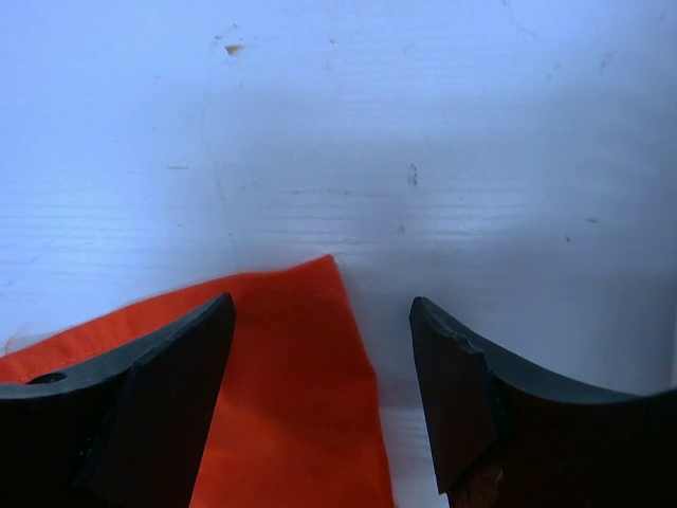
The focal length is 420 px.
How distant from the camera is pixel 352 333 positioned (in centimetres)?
15.3

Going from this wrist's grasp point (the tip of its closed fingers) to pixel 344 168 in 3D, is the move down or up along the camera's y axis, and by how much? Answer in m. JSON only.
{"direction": "up", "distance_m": 0.050}

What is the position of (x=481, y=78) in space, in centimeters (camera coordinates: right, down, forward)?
(5.0, -6.3, 14.3)

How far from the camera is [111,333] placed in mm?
162

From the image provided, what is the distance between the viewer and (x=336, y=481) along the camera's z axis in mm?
157

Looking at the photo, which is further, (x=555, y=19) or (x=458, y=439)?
(x=555, y=19)

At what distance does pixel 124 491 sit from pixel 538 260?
137 mm

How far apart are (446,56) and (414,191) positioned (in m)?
0.048

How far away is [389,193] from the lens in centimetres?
14.9

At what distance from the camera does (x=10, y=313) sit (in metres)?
0.167

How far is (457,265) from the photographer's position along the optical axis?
14.8 cm

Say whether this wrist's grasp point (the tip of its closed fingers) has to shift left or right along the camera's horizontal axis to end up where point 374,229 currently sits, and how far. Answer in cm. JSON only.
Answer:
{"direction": "right", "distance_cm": 1.9}

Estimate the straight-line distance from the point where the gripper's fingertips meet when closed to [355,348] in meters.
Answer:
0.021

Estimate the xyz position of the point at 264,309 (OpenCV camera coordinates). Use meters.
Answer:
(-0.028, 0.018, 0.156)

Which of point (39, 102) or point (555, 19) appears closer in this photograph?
point (555, 19)

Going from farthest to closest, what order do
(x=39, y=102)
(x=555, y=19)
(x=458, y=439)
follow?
(x=39, y=102) > (x=555, y=19) > (x=458, y=439)

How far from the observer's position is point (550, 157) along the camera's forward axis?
14.2cm

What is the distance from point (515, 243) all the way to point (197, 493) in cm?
15.5

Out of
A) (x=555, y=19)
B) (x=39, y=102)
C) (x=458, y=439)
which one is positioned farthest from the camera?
(x=39, y=102)

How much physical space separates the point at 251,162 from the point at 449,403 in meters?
0.106

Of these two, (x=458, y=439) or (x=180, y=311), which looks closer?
(x=458, y=439)

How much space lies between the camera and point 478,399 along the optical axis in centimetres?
8.0

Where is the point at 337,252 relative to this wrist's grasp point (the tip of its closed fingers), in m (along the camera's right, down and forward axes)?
(0.006, -0.019, 0.003)

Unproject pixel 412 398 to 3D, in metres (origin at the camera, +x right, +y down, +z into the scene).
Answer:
(0.027, 0.051, 0.153)

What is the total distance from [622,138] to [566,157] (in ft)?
0.063

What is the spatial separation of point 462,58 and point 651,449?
0.136 meters

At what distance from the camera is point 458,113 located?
0.473 ft
